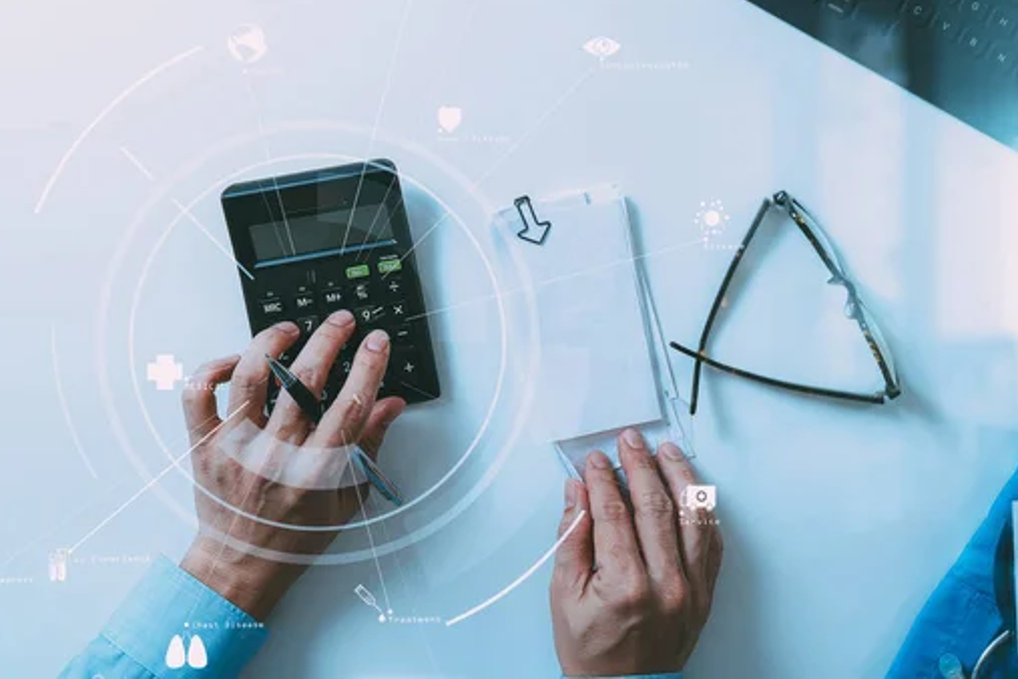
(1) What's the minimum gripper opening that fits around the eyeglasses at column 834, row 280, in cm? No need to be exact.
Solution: about 12 centimeters
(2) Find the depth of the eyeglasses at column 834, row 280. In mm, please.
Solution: about 868 millimeters
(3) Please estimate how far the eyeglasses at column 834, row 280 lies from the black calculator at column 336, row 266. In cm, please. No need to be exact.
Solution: about 29 centimeters
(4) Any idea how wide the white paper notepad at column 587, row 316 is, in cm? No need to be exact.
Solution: about 6 centimeters
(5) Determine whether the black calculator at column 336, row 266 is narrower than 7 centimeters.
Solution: no
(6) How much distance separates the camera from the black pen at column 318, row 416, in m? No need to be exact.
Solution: about 0.85 meters
